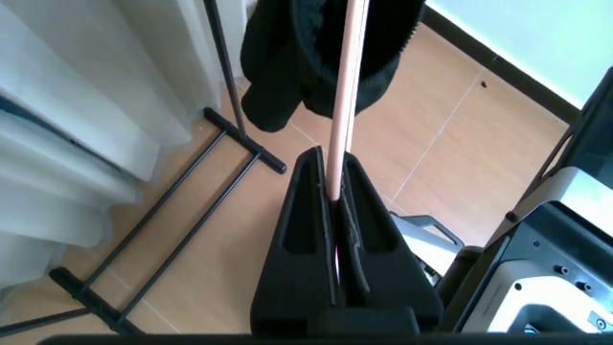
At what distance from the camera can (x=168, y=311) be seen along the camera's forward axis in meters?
1.085

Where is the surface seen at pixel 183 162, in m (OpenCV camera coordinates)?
(-0.472, -0.044, 1.233)

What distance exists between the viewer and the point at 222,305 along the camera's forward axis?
3.629 feet

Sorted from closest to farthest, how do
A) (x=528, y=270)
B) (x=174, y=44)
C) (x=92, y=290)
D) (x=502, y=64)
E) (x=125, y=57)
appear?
(x=528, y=270) → (x=125, y=57) → (x=174, y=44) → (x=92, y=290) → (x=502, y=64)

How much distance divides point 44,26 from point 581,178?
0.834 m

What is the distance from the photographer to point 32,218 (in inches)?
31.20

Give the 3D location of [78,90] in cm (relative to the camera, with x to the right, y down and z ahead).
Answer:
(-49.7, -18.4, 68.5)

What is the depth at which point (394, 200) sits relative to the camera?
1.261 m

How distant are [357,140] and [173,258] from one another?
2.784 feet

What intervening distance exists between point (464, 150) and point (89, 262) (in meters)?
1.537

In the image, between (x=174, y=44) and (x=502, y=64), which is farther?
(x=502, y=64)

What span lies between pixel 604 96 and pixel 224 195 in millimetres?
1078

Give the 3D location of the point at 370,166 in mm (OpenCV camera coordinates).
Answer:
(277, -30, 1288)

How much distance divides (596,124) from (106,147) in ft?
3.352

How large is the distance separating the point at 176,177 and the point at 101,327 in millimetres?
566

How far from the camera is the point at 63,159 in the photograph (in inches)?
30.50

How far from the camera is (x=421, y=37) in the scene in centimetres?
148.9

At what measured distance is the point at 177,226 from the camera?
1166 mm

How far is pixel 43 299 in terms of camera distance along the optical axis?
106.1cm

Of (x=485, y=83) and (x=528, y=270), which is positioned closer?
(x=528, y=270)

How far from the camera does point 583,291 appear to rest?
1.065 ft

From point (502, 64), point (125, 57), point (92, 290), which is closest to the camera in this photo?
point (125, 57)

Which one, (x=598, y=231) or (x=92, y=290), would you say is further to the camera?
(x=92, y=290)
